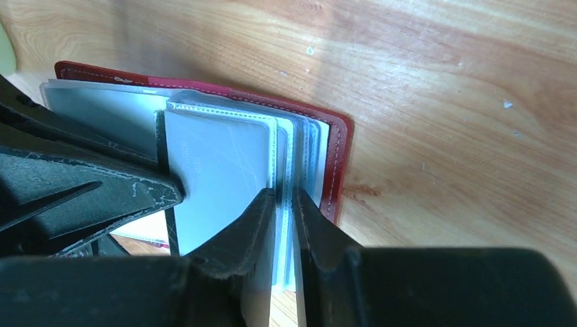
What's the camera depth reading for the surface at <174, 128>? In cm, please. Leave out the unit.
15.3

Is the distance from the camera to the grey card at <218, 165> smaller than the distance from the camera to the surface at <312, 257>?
no

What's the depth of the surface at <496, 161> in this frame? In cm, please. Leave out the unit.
10.5

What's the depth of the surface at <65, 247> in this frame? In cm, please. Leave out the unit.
15.7

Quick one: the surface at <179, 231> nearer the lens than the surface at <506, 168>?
no

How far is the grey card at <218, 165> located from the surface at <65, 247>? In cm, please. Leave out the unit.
8.2

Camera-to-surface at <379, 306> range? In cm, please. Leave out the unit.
3.2

